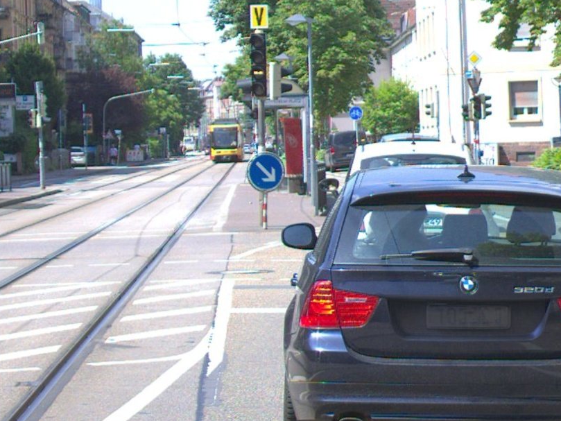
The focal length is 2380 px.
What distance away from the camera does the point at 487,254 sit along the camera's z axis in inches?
445

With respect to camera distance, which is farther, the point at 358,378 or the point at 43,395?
the point at 43,395

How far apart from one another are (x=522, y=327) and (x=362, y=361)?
730 mm

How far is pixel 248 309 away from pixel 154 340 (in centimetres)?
321

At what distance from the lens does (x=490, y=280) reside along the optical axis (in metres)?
10.5

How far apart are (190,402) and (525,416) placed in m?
4.18

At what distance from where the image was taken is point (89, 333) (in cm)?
1914

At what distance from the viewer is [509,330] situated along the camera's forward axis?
10598 mm

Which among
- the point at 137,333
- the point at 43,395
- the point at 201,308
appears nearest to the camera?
the point at 43,395

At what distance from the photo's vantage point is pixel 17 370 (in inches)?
633

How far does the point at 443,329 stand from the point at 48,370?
584cm

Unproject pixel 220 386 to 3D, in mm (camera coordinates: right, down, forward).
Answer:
(-378, 1095, 14986)

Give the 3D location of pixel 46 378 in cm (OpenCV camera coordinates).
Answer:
(-151, 108, 1559)

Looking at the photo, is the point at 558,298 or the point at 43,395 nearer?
the point at 558,298

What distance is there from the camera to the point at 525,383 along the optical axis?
10440mm

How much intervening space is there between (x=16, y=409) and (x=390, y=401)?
373 cm

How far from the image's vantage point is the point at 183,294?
23.4 m

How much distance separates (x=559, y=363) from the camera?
10.6 meters

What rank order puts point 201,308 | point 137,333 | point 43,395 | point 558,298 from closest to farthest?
point 558,298 < point 43,395 < point 137,333 < point 201,308

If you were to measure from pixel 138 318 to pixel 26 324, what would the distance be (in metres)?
1.00

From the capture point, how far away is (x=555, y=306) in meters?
10.5

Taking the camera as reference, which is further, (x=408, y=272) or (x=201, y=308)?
(x=201, y=308)

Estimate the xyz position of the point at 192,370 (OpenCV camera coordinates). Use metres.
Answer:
(-0.59, 1.07, 16.03)
